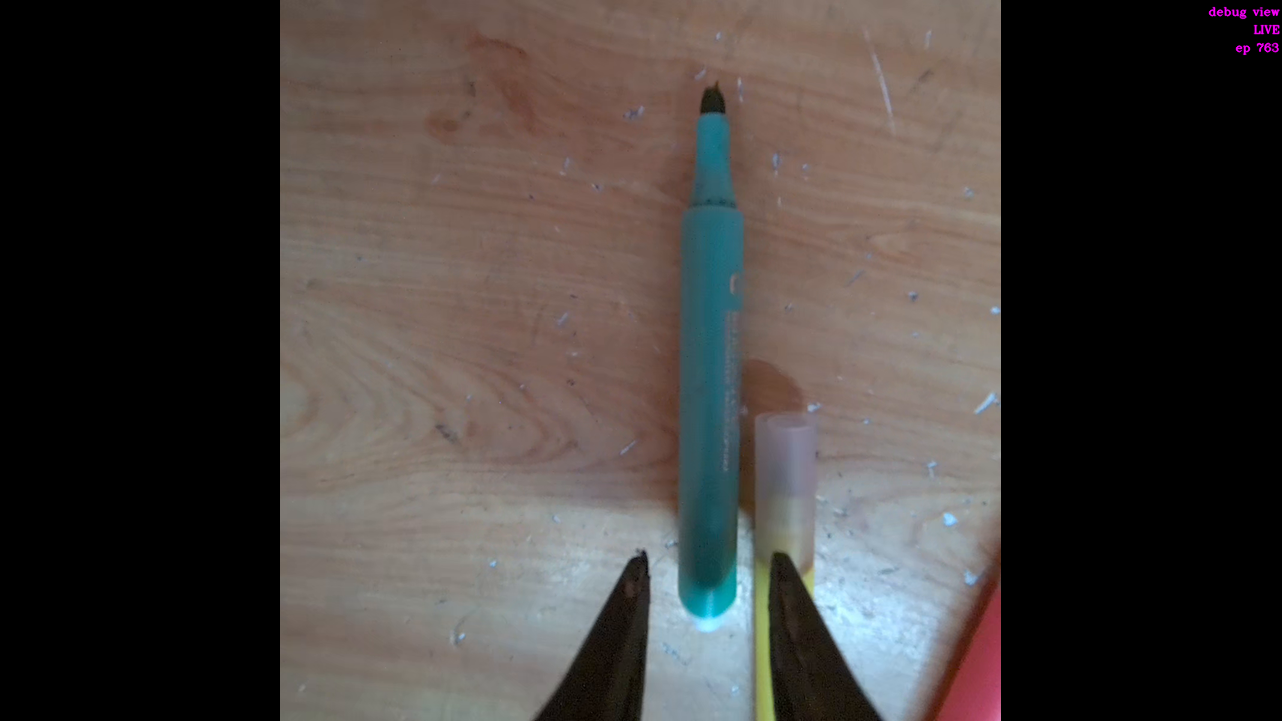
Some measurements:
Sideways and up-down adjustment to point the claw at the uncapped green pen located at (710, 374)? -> To aim the arm at the uncapped green pen located at (710, 374), jog it 0.1 inches right and 1.6 inches up.
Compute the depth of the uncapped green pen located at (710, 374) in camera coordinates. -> The distance between the lens and the uncapped green pen located at (710, 374) is 3.7 inches.
